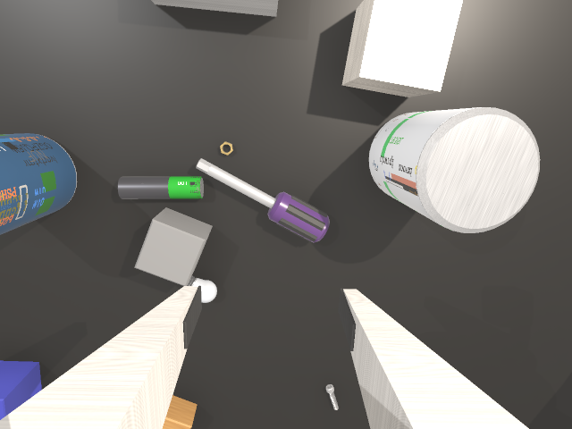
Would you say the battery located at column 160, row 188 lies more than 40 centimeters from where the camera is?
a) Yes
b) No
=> b) No
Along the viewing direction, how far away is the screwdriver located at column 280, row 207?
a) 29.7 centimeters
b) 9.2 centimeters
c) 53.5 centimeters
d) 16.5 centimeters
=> a) 29.7 centimeters
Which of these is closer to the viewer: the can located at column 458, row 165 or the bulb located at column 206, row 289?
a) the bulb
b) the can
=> b) the can
